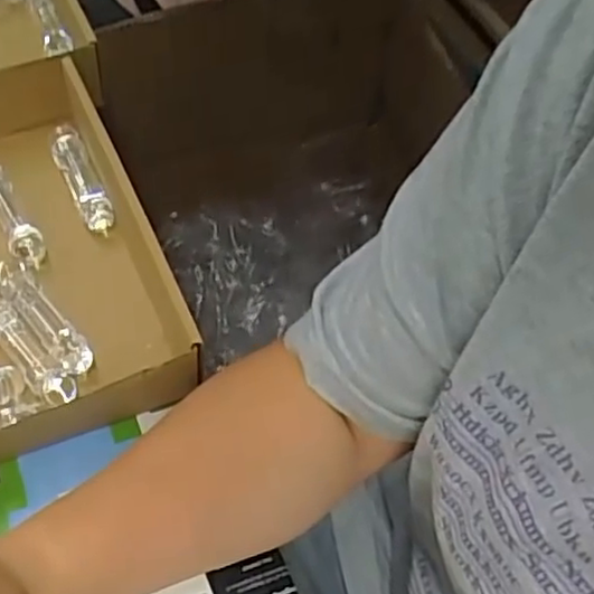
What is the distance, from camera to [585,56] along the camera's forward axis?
285 millimetres

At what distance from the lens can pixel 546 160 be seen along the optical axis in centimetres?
30.5

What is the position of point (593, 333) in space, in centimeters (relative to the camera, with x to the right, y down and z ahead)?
(10.4, 1.5, 30.3)

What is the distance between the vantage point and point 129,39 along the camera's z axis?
0.823 meters

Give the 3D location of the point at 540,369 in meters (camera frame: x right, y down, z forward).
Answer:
(0.092, 0.029, 0.321)

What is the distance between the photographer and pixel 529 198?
12.30 inches

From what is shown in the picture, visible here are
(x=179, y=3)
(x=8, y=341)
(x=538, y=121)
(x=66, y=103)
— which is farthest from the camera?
(x=179, y=3)

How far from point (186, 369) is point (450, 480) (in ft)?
0.497

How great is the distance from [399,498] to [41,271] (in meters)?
0.291

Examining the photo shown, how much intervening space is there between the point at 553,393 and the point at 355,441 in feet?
0.395

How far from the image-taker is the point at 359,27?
959 mm

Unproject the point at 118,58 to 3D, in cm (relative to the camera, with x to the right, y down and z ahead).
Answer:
(-19.6, -25.8, 83.6)

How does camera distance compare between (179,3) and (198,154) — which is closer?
(179,3)

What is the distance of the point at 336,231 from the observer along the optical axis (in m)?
1.025

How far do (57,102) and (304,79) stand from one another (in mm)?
466

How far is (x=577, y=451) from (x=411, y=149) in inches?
31.47

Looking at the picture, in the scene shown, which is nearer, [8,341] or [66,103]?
[8,341]

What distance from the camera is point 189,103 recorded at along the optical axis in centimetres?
93.7

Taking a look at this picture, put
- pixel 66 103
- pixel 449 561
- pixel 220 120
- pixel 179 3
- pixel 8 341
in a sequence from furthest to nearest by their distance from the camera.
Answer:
pixel 220 120
pixel 179 3
pixel 66 103
pixel 8 341
pixel 449 561

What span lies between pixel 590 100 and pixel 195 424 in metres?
0.210

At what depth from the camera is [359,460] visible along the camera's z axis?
416 millimetres

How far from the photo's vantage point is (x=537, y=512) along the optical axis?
1.051 ft

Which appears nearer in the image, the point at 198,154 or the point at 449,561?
the point at 449,561
